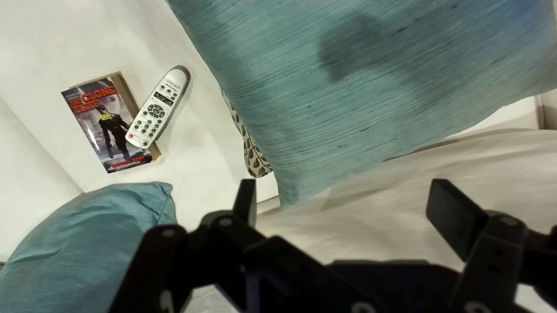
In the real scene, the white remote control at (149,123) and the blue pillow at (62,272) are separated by 29 cm, point to point.
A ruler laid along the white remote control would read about 17 cm.
